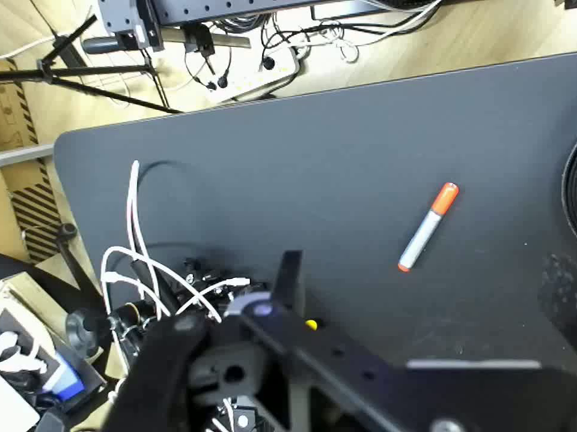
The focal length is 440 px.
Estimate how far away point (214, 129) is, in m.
0.60
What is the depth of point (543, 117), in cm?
47.5
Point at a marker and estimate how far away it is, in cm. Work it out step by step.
Position in the image: (443, 201)
Opposite edges: (401, 270), (454, 184)
Size in the image = √((454 - 401)² + (270 - 184)²) = 101 px
Real size ≈ 13.1 cm
Distance = focal length × real size / size in the image = 440 × 13.1 / 101 = 57.1 cm
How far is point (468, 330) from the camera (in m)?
0.59
